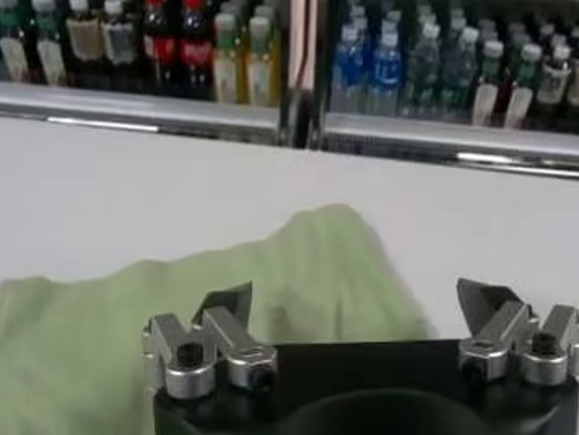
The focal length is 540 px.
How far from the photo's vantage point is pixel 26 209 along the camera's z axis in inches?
10.97

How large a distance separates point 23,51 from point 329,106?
638mm

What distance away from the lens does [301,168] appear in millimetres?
310

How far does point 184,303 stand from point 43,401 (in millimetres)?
60

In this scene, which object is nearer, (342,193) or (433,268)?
(433,268)

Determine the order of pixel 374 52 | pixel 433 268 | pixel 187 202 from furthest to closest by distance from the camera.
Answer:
1. pixel 374 52
2. pixel 187 202
3. pixel 433 268

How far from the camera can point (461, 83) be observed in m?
1.095

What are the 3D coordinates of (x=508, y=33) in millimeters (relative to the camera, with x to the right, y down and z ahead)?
(485, -409, 1135)

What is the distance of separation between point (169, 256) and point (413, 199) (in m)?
0.130

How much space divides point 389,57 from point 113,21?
0.557m

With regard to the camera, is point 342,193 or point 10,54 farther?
point 10,54

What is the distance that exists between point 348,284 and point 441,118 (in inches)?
38.72

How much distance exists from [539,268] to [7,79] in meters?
1.251

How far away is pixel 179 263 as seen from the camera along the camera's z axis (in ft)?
0.824

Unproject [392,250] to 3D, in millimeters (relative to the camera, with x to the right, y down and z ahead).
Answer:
(51, 16, 259)

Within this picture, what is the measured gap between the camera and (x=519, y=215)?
0.281 metres

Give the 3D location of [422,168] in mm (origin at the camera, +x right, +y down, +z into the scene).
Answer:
(79, -29, 313)

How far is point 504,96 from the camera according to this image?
3.629 ft

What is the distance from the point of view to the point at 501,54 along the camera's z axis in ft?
3.620

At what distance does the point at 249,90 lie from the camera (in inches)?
46.33

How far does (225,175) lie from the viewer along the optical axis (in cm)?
30.4

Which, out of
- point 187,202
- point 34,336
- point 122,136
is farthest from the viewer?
point 122,136
